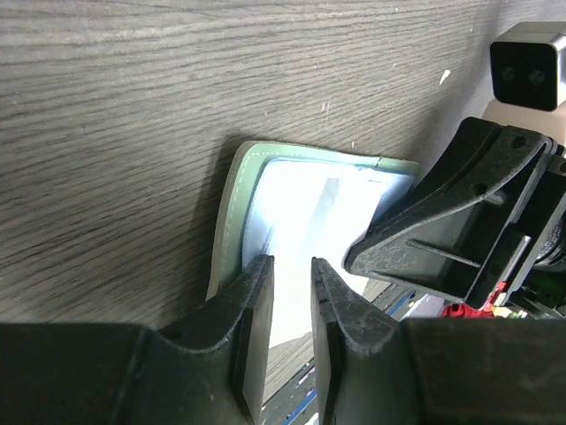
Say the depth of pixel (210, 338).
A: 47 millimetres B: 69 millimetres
B
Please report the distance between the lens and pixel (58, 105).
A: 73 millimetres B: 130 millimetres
A
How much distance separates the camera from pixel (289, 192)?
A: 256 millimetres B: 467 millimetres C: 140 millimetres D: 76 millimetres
C
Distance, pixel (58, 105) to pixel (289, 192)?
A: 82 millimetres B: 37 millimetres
A
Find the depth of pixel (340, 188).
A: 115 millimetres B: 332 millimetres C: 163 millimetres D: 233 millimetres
C
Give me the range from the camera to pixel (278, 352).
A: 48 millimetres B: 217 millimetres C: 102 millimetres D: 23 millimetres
B
